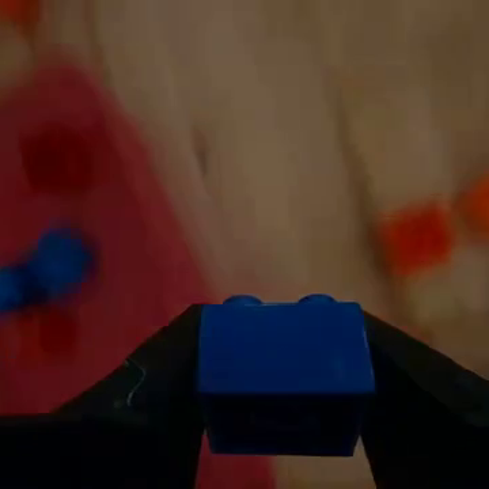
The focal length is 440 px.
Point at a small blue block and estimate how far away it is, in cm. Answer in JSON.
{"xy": [284, 370], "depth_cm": 7.5}
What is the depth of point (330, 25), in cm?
26.2
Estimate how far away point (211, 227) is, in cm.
27.6
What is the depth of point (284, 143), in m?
0.27
